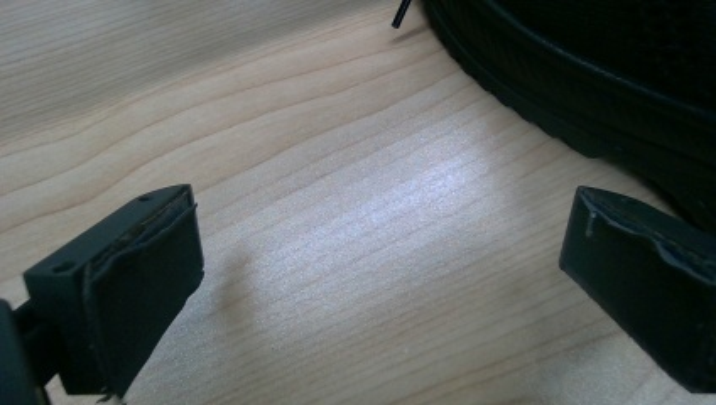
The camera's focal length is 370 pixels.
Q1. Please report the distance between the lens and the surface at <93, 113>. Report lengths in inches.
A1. Estimated at 5.1 inches.

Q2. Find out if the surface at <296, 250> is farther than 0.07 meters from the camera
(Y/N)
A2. Y.

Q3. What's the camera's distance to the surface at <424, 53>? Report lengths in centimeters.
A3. 14.2 centimeters from the camera.

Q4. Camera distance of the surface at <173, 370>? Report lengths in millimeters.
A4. Estimated at 98 millimeters.

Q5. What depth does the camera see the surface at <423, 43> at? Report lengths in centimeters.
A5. About 14.4 centimeters from the camera.

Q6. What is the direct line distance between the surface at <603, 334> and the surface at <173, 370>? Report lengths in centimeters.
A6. It's about 11.9 centimeters.

